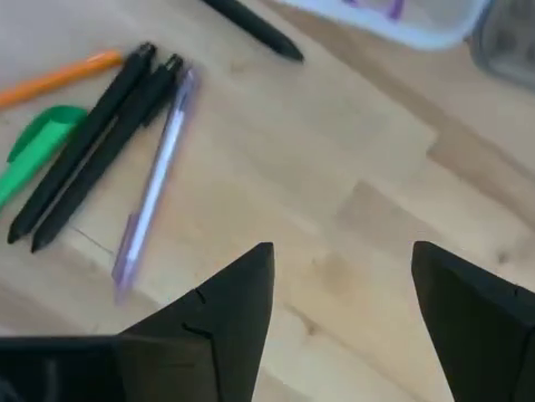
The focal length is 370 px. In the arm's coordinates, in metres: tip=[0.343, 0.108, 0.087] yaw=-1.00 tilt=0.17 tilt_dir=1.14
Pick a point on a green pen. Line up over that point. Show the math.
Green pen: at (42, 137)
Spot straight below the gripper: (353, 196)
Error right in the image ≈ -0.170 m
Error up in the image ≈ 0.033 m
Image right, in the arm's axes = (cos(yaw), sin(yaw)) = (cos(-1.00), sin(-1.00)) = (0.540, -0.841)
Image up, in the arm's axes = (-sin(yaw), cos(yaw)) = (0.841, 0.540)
Move = error right · image right + error up · image up = -0.170 · (0.540, -0.841) + 0.033 · (0.841, 0.540) = (-0.064, 0.161) m
Goal = tip + move = (0.343, 0.108) + (-0.064, 0.161) = (0.279, 0.269) m
Distance to move = √((-0.064)² + 0.161²) = 0.173 m
Already lined up (within 0.02 m)? 0.173 ≥ 0.02, so no
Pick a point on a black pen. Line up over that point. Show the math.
Black pen: at (89, 130)
Spot straight below the gripper: (353, 196)
Error right in the image ≈ -0.144 m
Error up in the image ≈ 0.037 m
Image right, in the arm's axes = (cos(yaw), sin(yaw)) = (cos(-1.00), sin(-1.00)) = (0.540, -0.841)
Image up, in the arm's axes = (-sin(yaw), cos(yaw)) = (0.841, 0.540)
Move = error right · image right + error up · image up = -0.144 · (0.540, -0.841) + 0.037 · (0.841, 0.540) = (-0.047, 0.141) m
Goal = tip + move = (0.343, 0.108) + (-0.047, 0.141) = (0.296, 0.249) m
Distance to move = √((-0.047)² + 0.141²) = 0.149 m
Already lined up (within 0.02 m)? 0.149 ≥ 0.02, so no
